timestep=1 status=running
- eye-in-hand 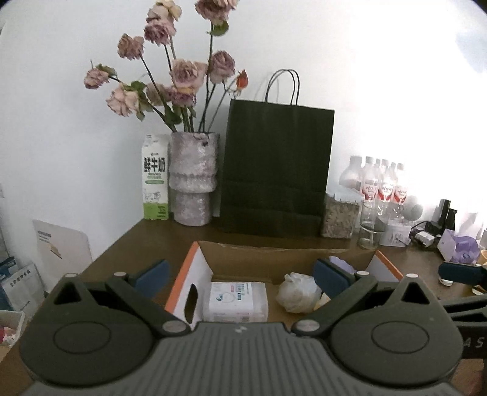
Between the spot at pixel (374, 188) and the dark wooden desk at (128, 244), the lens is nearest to the dark wooden desk at (128, 244).
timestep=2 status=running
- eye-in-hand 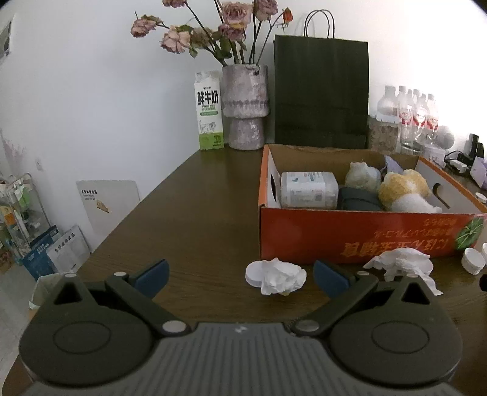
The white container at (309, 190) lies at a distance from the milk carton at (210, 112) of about 0.425 m.
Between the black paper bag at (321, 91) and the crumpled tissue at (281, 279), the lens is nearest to the crumpled tissue.
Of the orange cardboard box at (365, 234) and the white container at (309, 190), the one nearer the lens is the orange cardboard box.
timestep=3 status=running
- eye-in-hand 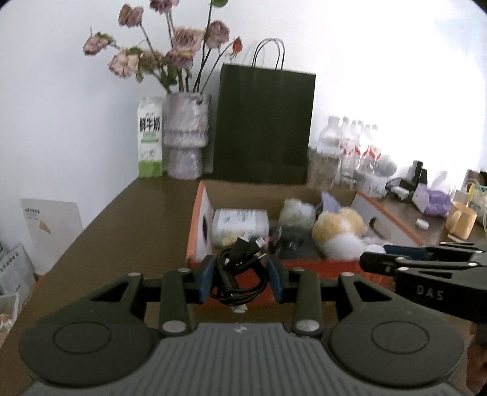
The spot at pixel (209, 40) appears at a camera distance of 0.424 m.
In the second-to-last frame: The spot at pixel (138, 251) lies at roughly 0.267 m from the camera.
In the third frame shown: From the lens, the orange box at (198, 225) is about 0.273 m away.
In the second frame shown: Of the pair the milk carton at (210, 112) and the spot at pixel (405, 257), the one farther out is the milk carton at (210, 112).
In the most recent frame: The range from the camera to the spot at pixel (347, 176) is 0.635 m.
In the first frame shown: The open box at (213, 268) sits 0.378 m from the camera.
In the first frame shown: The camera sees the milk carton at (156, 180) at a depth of 0.576 m.
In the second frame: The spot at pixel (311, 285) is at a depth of 0.210 m.
